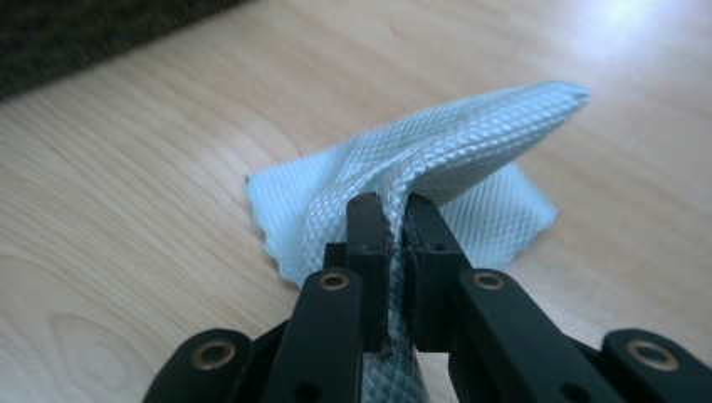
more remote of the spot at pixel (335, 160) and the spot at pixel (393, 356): spot at pixel (335, 160)
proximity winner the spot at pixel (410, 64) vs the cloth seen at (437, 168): cloth seen at (437, 168)
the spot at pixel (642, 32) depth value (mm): 222
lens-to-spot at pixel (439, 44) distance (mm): 219
